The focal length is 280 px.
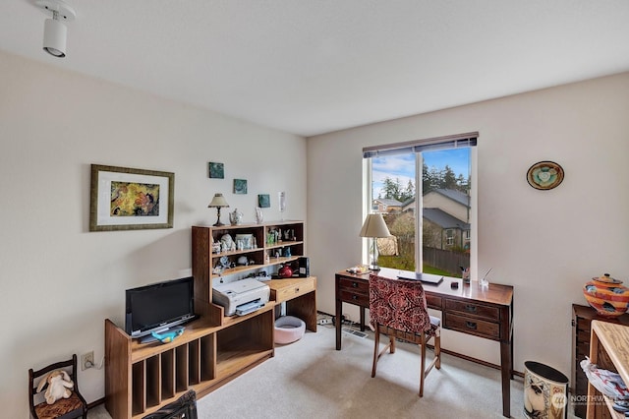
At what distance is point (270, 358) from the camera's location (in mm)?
2768

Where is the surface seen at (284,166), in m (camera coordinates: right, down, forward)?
(-0.40, -0.57, 3.67)

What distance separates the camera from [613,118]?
6.84ft

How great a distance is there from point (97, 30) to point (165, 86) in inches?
28.4

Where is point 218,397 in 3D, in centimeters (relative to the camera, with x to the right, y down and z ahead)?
(-77, 150, 222)

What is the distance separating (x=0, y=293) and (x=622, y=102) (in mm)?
4455

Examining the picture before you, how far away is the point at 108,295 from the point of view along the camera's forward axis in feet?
7.09

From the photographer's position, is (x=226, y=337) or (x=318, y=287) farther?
(x=318, y=287)

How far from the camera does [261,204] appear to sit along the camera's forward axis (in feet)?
11.0

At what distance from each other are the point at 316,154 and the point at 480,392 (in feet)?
10.1

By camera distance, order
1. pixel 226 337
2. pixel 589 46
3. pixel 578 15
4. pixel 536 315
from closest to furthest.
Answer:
pixel 578 15 → pixel 589 46 → pixel 536 315 → pixel 226 337

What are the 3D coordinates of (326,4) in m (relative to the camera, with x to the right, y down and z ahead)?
(0.06, -0.97, 1.32)

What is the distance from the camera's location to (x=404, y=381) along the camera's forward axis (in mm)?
2391

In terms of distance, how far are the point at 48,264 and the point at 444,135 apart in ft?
11.4

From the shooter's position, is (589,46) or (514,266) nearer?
(589,46)

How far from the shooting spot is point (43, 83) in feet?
6.18

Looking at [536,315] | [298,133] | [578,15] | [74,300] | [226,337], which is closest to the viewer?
[578,15]

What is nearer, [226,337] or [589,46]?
[589,46]

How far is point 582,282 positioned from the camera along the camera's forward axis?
220 centimetres

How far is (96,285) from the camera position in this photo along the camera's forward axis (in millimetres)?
2102

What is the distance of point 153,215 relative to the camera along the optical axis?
94.8 inches

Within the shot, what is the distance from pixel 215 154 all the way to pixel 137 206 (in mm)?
899

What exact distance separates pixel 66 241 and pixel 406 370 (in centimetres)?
294
